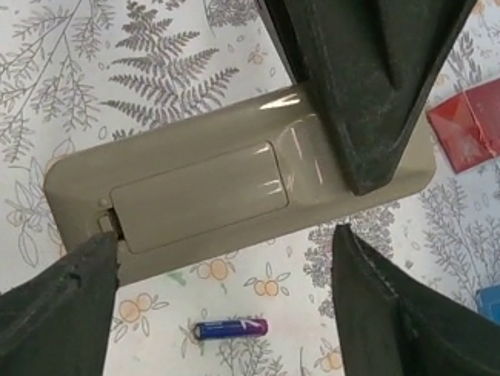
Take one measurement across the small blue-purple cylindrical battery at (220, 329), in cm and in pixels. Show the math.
Physical span ≈ 4.4 cm
Edge pixels: (194, 331), (266, 326)
Span in the image = √((266 − 194)² + (331 − 326)²) = 72 px
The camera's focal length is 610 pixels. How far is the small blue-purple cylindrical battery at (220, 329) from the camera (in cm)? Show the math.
Distance from the camera = focal length × physical span / span in the image = 610 × 4.4 / 72 = 37.3 cm
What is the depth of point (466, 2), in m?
0.179
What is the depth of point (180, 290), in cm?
35.8
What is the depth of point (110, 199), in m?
0.193
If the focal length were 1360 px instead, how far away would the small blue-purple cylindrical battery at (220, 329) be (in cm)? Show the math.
Distance from the camera = focal length × physical span / span in the image = 1360 × 4.4 / 72 = 83.1 cm
